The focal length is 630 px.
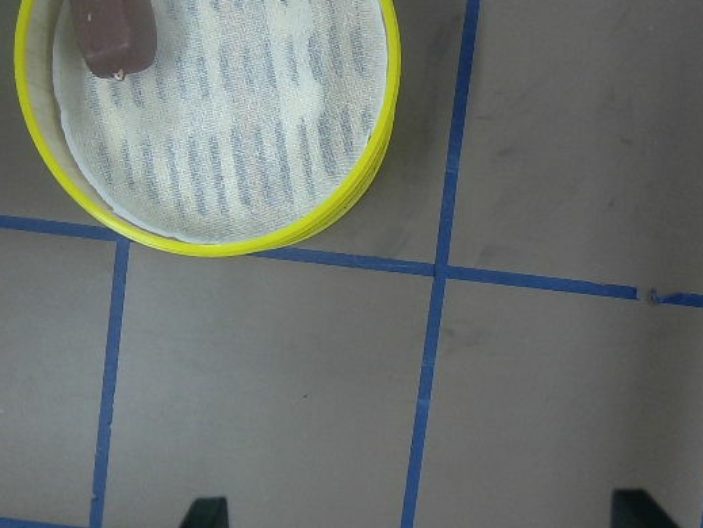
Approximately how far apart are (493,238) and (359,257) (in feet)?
0.343

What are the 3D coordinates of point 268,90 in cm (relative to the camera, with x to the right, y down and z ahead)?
(-5.1, -10.8, 39.0)

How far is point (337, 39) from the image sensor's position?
38.6cm

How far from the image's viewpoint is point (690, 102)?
1.539ft

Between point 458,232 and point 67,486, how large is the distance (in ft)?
1.203

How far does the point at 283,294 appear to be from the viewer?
1.594 feet

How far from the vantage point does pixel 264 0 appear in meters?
0.387

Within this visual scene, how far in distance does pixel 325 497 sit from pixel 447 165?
277 mm

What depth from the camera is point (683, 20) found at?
1.528 feet

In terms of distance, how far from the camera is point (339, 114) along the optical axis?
390 millimetres

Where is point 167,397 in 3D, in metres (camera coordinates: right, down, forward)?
(-0.144, 0.104, 0.493)

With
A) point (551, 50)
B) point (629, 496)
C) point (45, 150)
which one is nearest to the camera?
point (629, 496)

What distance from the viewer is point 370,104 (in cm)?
38.7

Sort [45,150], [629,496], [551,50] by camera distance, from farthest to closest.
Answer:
[551,50]
[45,150]
[629,496]

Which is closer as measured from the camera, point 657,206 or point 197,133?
point 197,133

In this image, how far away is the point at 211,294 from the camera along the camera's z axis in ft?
1.599

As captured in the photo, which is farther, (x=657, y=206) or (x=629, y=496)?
(x=657, y=206)

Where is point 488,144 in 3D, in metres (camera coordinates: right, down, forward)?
(0.104, -0.091, 0.475)

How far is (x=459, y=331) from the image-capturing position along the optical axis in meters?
0.484

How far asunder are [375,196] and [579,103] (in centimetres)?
17.0

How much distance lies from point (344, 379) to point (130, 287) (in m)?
0.180

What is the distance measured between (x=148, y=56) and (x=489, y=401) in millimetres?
345

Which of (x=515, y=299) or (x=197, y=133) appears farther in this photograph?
(x=515, y=299)
